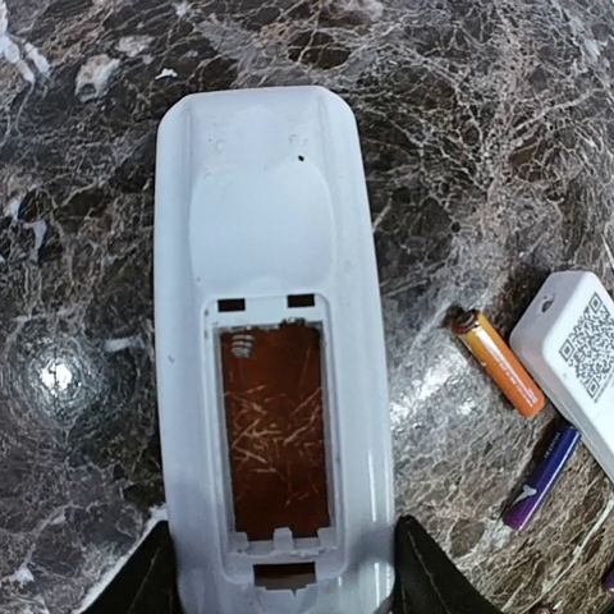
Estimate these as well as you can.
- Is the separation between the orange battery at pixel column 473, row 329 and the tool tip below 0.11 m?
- yes
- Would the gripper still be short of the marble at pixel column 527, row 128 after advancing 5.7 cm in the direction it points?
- yes
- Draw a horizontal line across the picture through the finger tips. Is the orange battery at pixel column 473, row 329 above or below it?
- In the picture, the orange battery at pixel column 473, row 329 is above the finger tips.
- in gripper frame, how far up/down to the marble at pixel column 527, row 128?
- Move 0.093 m up.
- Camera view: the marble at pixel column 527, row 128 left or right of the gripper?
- My answer: right.
